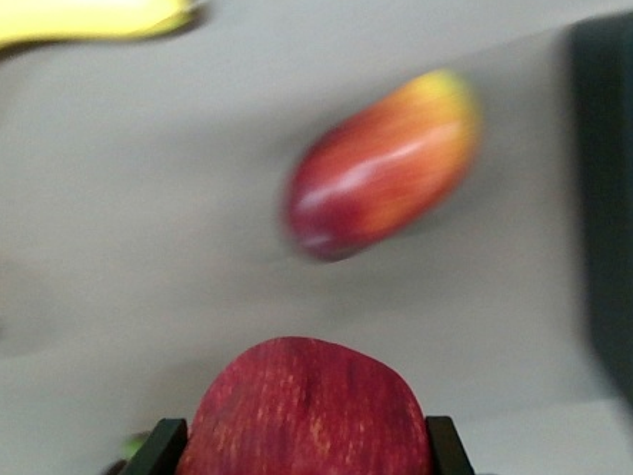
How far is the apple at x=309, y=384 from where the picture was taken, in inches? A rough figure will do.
6 inches
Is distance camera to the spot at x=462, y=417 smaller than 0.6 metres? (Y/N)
Y
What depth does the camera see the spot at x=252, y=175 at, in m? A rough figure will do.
0.33 metres
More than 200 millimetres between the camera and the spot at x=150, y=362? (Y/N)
Y
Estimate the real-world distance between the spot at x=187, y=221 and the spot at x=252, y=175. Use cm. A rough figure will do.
5 centimetres
